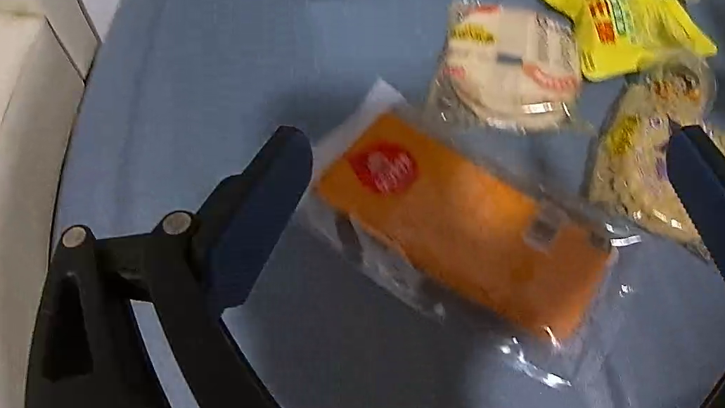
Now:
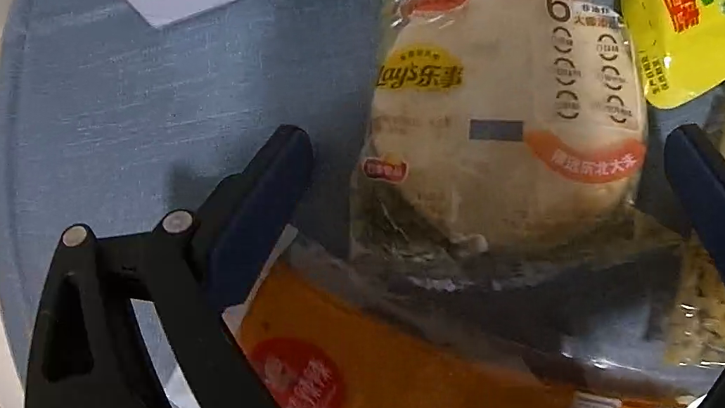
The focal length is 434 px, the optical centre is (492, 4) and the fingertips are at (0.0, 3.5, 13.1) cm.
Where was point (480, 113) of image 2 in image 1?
[502, 53]
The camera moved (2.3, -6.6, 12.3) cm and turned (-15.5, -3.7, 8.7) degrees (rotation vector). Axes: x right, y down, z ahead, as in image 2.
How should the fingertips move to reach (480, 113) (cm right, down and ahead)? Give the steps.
In image 1: (502, 53)
Lens distortion: small
Without the rotation = (502, 53) rotated by (15.5, 3.7, -8.7) degrees = (529, -69)
Parallax in y = -69 - 113 = -182 px
Pixels from centre = -69 - 4 = -73 px
Depth = (focal length * move down - pixels from centre * move ahead) / parallax = (434 * (-6.6) - (-73) * 12.3) / (-182) = (-2864.4 - (-897.9)) / (-182) = -1966.5 / (-182) = 10.8 cm
Right of the camera = (x - centre x) * depth / focal length = (480 - 492) * 10.8 / 434 = -0.3 cm
Down from the camera = (y - centre y) * depth / focal length = (113 - 4) * 10.8 / 434 = 2.7 cm
Offset = (right, down, depth) - fingertips = (-0.3, 2.7, 10.8) - (0.0, 3.5, 13.1) = (-0.3, -0.8, -2.3) cm
Between the fingers? maybe
